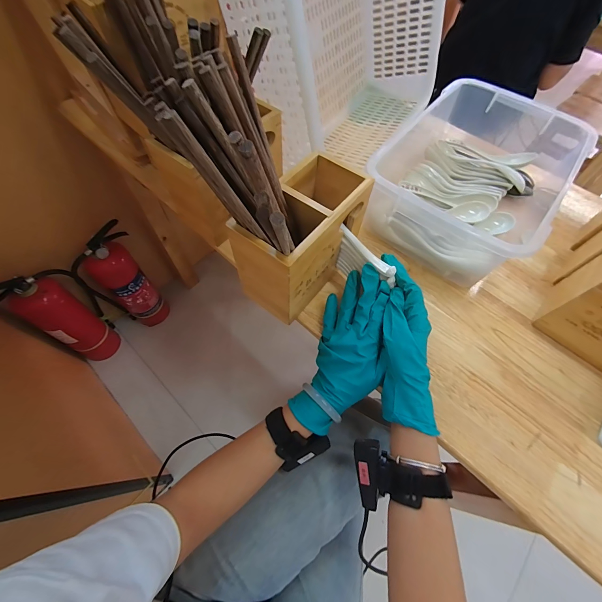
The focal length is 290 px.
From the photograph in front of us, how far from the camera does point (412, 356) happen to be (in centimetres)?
32.8

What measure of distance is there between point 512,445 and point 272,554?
331 millimetres

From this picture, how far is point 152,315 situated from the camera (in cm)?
112.2

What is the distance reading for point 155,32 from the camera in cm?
24.8

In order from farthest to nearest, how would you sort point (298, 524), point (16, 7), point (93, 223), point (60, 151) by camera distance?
point (93, 223) → point (60, 151) → point (16, 7) → point (298, 524)

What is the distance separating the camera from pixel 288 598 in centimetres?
39.8

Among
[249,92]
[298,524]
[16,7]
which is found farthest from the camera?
[16,7]

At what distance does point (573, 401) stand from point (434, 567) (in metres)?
0.279

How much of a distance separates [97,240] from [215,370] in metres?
0.594

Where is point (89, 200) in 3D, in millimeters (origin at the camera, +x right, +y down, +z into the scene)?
(-686, -328, 948)

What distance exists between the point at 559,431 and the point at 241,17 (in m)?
0.679

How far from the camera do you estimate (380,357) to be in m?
0.363

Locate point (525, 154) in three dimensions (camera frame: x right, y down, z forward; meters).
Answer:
(0.409, -0.266, 0.532)

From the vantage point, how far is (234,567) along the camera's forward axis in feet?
1.224

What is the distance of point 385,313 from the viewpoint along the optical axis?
360 millimetres

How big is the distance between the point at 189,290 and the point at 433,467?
1.161 metres

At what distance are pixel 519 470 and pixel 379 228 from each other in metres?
0.363

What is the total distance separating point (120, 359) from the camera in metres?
1.082

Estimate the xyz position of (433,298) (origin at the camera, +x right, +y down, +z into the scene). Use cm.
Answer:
(20.3, -0.3, 44.5)

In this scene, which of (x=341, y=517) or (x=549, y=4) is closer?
(x=341, y=517)

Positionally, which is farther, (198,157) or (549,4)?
(549,4)

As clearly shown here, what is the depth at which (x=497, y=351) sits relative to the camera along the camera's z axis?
0.404 meters

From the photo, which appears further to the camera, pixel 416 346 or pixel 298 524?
pixel 298 524
